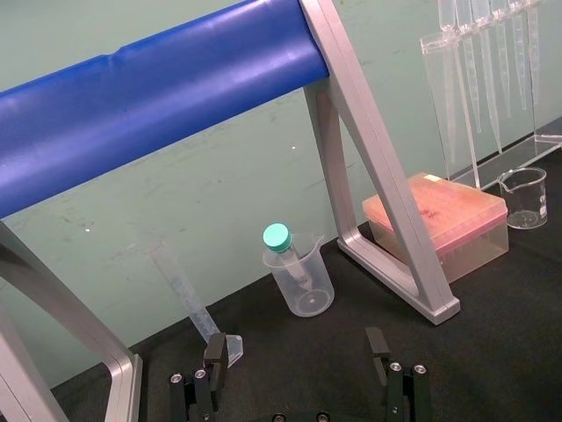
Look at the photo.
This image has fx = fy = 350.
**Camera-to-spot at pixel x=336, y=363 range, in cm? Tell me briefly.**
It's about 28.3 centimeters away.

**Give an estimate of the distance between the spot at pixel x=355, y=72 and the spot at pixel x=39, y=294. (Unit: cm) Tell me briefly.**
roughly 33.0 centimeters

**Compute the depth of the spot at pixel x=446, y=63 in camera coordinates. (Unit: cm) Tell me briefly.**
That's 27.4 centimeters.

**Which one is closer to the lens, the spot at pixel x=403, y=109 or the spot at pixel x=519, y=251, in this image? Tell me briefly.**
Pretty sure it's the spot at pixel x=519, y=251.

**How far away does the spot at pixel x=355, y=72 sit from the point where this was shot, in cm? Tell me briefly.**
24.9 centimeters from the camera.

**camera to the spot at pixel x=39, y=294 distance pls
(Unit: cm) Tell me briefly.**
I'd say 31.2 centimeters.

